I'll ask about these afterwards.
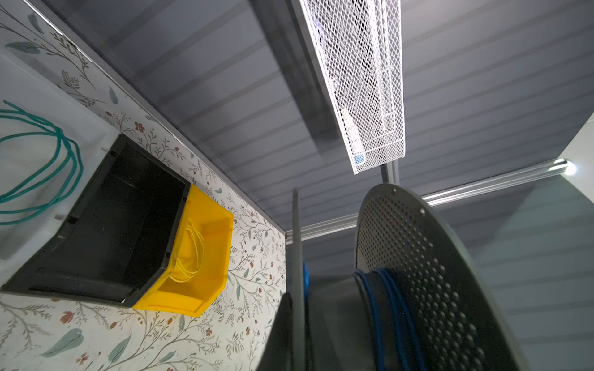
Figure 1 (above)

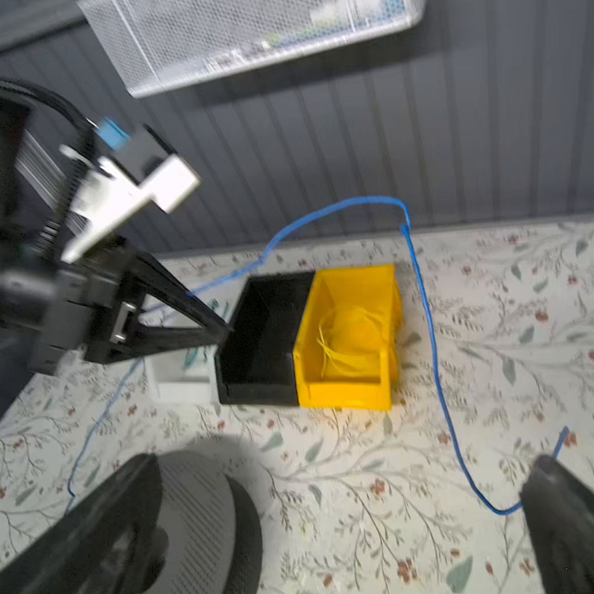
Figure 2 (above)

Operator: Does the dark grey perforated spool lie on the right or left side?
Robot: left
